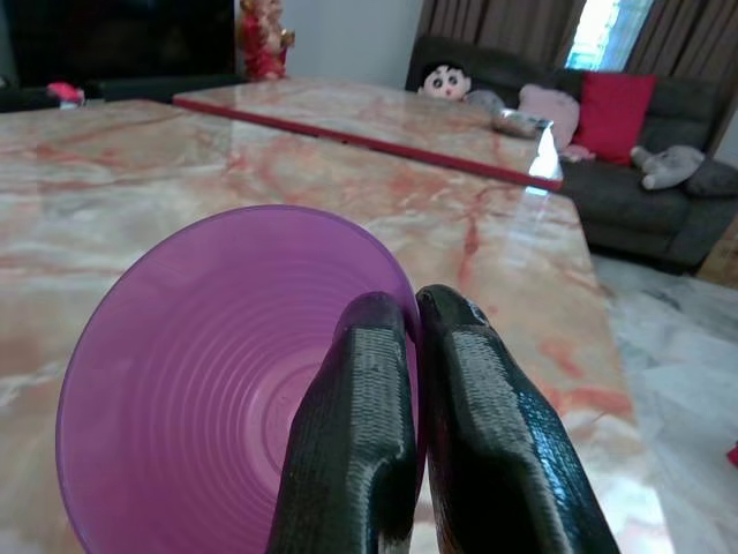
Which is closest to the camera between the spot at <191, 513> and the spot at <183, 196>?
spot at <191, 513>
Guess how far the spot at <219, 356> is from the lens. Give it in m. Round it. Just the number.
0.14
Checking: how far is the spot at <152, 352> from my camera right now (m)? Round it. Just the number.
0.13
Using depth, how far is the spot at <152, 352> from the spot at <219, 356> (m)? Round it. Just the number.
0.02
